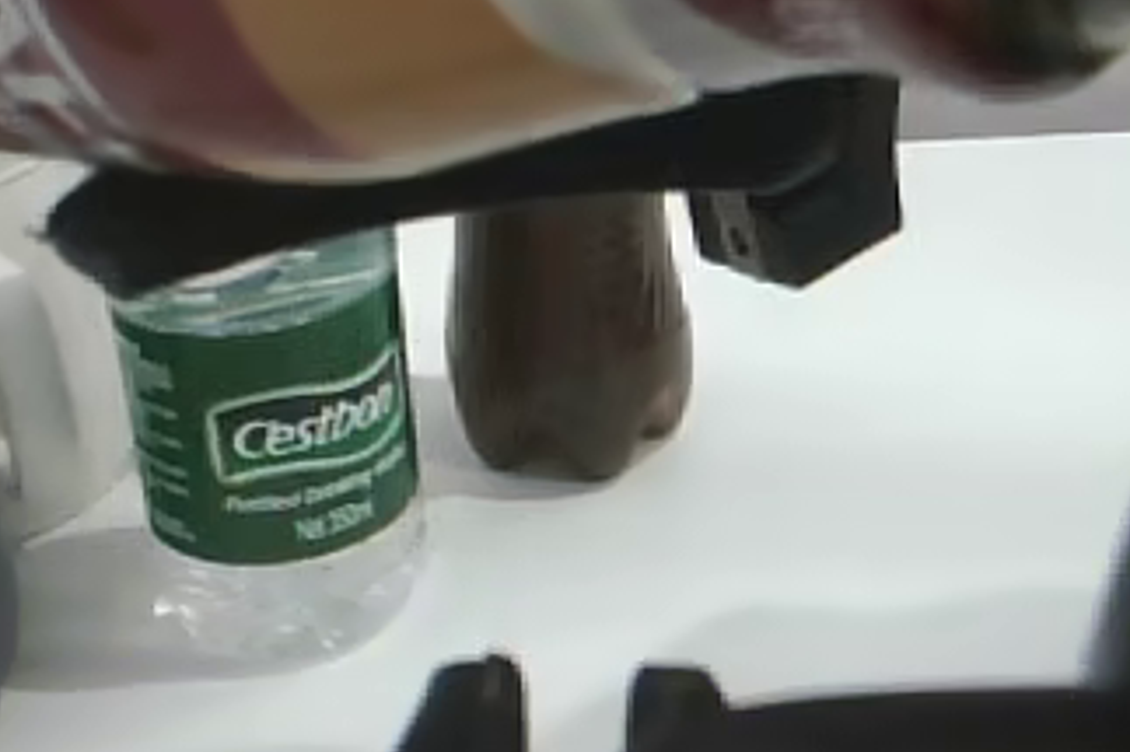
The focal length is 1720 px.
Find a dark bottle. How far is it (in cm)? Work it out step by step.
Position in the image: (568, 323)
Opposite edges: (449, 339), (687, 339)
Span in the image = 687 - 449 = 238 px
Physical span ≈ 5.8 cm
Depth = focal length × physical span / span in the image = 1720 × 5.8 / 238 = 41.9 cm
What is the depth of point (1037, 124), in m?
0.625
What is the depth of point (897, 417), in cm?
43.7
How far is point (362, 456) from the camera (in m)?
0.345
